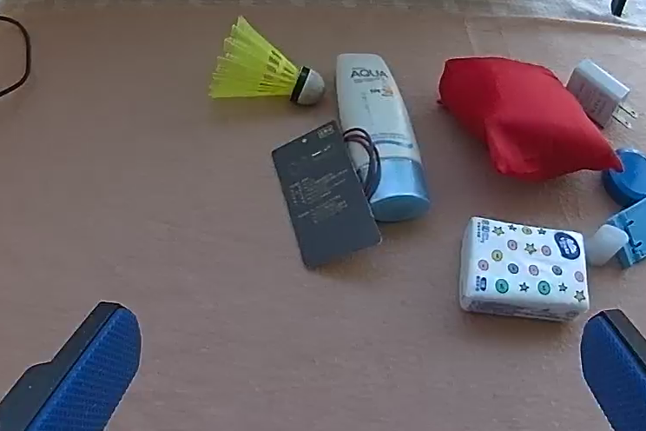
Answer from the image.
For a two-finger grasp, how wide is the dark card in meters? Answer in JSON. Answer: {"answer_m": 0.050}
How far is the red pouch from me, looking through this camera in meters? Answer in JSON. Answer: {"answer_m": 0.329}
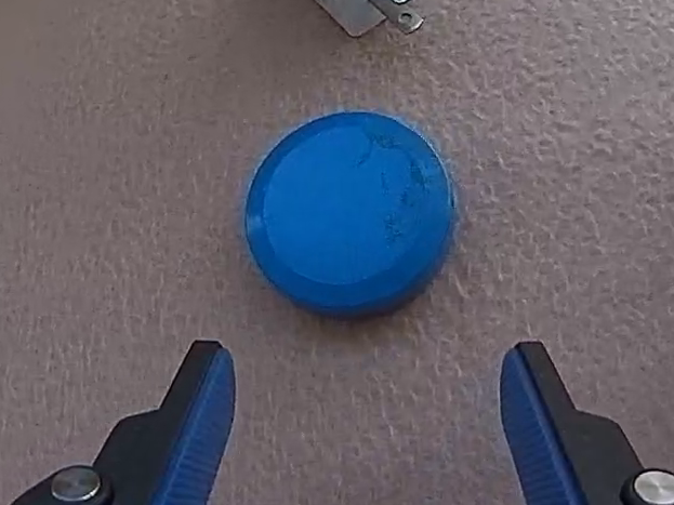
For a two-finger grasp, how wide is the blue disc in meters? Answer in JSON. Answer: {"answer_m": 0.049}
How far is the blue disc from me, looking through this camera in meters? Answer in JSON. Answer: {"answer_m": 0.152}
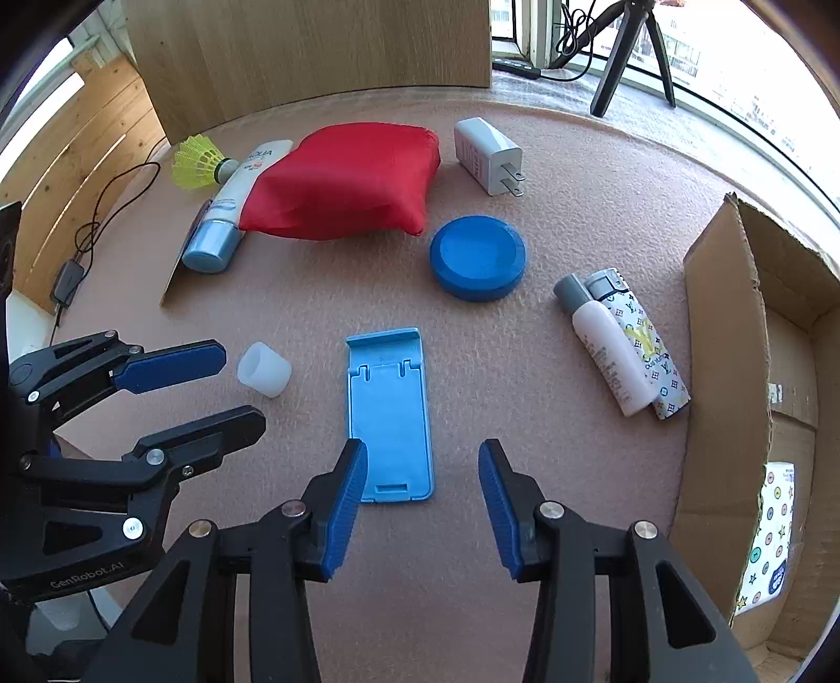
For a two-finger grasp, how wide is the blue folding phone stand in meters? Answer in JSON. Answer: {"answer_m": 0.037}
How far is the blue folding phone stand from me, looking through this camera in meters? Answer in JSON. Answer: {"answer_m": 0.149}
